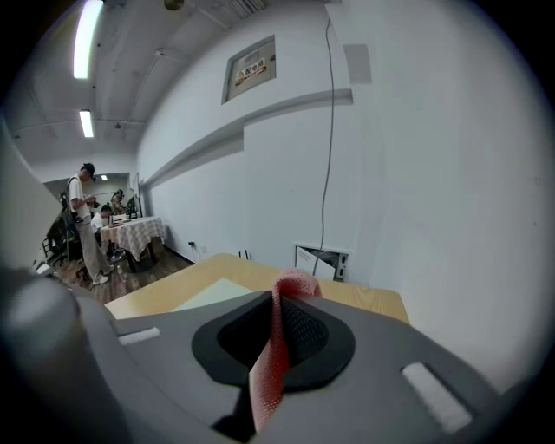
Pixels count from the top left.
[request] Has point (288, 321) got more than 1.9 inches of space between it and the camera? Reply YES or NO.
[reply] YES
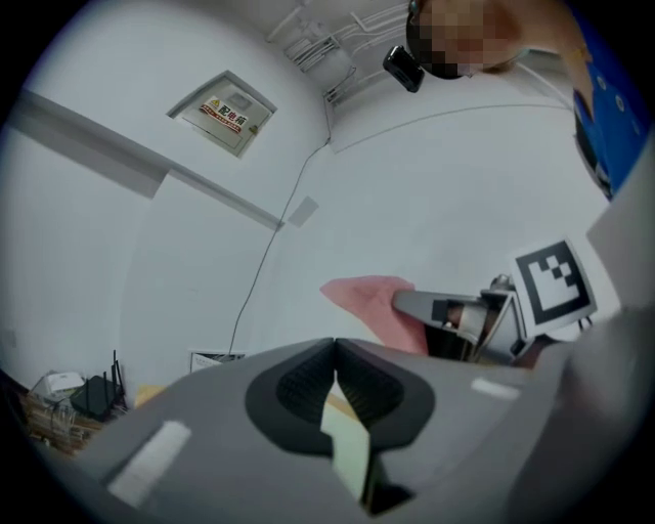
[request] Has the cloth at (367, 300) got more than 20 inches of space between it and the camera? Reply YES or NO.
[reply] NO
